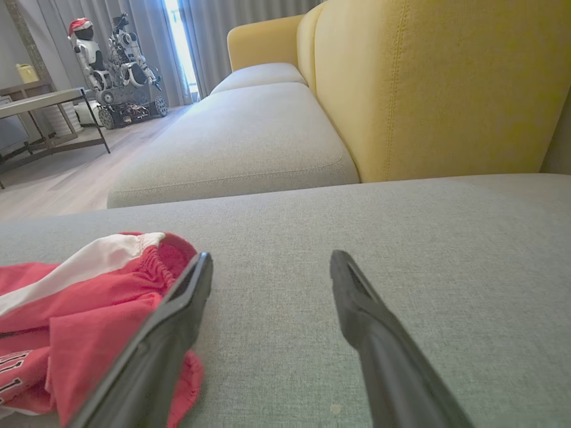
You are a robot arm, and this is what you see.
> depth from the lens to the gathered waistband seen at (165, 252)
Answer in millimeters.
209 mm
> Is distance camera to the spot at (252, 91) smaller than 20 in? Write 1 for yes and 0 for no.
0
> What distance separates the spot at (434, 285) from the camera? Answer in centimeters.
23.2 cm
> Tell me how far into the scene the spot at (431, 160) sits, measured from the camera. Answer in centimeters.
53.6 cm
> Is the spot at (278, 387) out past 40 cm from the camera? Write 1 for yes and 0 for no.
0
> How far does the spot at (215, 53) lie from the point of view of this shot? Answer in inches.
134.2 in
